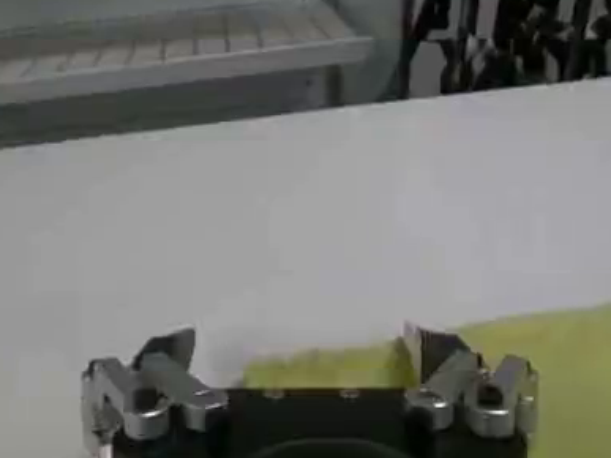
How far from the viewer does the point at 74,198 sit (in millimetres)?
345

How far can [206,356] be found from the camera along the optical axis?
227 mm

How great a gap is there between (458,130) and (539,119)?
69mm

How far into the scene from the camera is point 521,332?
0.236 m

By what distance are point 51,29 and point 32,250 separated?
0.964 m

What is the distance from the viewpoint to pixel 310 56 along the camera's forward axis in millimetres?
857

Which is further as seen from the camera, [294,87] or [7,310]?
[294,87]

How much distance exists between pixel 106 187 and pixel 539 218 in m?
0.280

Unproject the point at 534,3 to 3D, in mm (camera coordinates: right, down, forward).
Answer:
(462, -456, 1070)

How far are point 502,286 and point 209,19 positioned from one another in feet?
3.193

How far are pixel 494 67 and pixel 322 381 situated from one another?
91.4cm

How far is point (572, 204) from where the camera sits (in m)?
0.322

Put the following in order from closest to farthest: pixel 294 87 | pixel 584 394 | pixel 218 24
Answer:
pixel 584 394 < pixel 218 24 < pixel 294 87

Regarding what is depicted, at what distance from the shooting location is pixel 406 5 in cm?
76.1

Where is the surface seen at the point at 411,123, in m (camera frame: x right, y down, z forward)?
(0.085, -0.085, 0.427)

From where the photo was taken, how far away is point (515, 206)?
0.322 metres

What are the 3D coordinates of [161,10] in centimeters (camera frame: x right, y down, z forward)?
(-32.2, -48.9, 112.9)

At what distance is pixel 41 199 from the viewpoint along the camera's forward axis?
1.131ft

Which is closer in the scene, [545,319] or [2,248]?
[545,319]

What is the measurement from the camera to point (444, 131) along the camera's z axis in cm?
41.3

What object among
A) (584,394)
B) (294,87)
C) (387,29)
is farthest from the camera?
(294,87)

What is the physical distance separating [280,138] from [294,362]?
22.9 cm

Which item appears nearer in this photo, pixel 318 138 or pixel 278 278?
pixel 278 278
